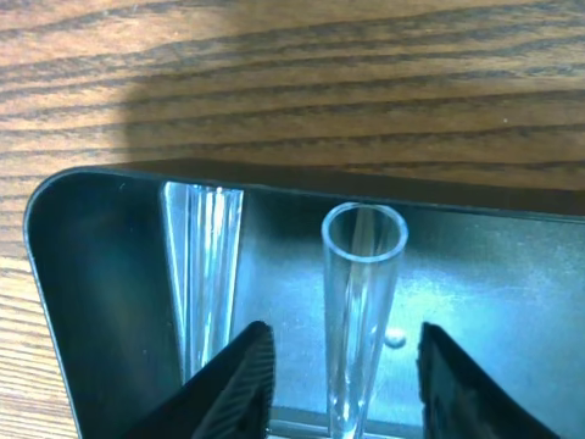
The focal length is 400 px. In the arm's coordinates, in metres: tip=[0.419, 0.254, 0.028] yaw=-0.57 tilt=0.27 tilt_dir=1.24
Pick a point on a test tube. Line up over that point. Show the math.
Test tube: at (365, 274)
Where the gripper would land: (363, 274)
Error right in the image ≈ 0.001 m
Error up in the image ≈ 0.001 m
Image right, in the arm's axes = (cos(yaw), sin(yaw)) = (cos(-0.57), sin(-0.57)) = (0.842, -0.540)
Image up, in the arm's axes = (-sin(yaw), cos(yaw)) = (0.540, 0.842)
Move = error right * image right + error up * image up = 0.001 * (0.842, -0.540) + 0.001 * (0.540, 0.842) = (0.001, 0.000) m
Goal = tip + move = (0.419, 0.254) + (0.001, 0.000) = (0.420, 0.254) m
Distance to move = sqrt(0.001^2 + 0.000^2) = 0.001 m
Lined up before moving (within 0.02 m)? 0.001 < 0.02, so yes
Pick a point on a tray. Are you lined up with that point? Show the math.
Tray: at (79, 281)
Where the gripper would land: (363, 274)
Error right in the image ≈ -0.075 m
Error up in the image ≈ 0.011 m
Image right, in the arm's axes = (cos(yaw), sin(yaw)) = (cos(-0.57), sin(-0.57)) = (0.842, -0.540)
Image up, in the arm's axes = (-sin(yaw), cos(yaw)) = (0.540, 0.842)
Move = error right * image right + error up * image up = -0.075 * (0.842, -0.540) + 0.011 * (0.540, 0.842) = (-0.057, 0.050) m
Goal = tip + move = (0.419, 0.254) + (-0.057, 0.050) = (0.362, 0.304) m
Distance to move = sqrt((-0.057)^2 + 0.050^2) = 0.076 m
Lined up (within 0.02 m)? 0.076 >= 0.02, so no
